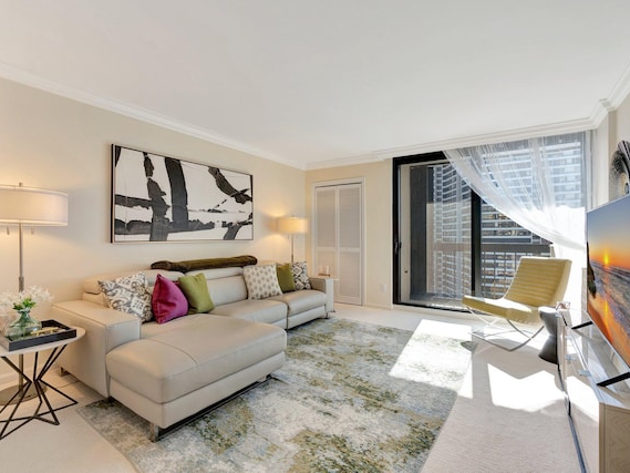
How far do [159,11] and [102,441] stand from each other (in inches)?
99.2

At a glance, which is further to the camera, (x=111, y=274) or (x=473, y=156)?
(x=473, y=156)

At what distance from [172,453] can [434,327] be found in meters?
3.22

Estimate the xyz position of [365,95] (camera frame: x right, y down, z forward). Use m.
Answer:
(0.47, -1.30, 2.93)

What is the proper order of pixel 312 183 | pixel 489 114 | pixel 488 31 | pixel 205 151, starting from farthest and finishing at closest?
pixel 312 183, pixel 205 151, pixel 489 114, pixel 488 31

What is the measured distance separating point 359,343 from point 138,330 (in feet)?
7.01

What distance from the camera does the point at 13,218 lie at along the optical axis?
212 centimetres

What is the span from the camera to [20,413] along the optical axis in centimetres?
211

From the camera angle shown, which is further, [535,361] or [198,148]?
[198,148]

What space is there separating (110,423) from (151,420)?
1.31 ft

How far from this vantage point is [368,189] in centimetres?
517

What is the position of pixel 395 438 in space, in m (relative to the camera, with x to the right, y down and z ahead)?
(0.48, 1.20, 1.90)

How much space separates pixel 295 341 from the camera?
3491 mm

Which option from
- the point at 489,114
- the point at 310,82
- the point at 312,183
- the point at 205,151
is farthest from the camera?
the point at 312,183

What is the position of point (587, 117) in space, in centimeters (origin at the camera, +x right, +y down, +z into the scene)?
(299, -130, 348)

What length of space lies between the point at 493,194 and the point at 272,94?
3.05 meters

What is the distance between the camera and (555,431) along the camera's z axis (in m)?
1.93

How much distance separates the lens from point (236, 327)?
2.54 m

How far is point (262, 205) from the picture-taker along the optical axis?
492 centimetres

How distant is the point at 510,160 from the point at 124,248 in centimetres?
462

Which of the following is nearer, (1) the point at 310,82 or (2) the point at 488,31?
(2) the point at 488,31

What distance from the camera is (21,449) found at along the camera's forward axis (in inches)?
70.2

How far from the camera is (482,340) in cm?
351
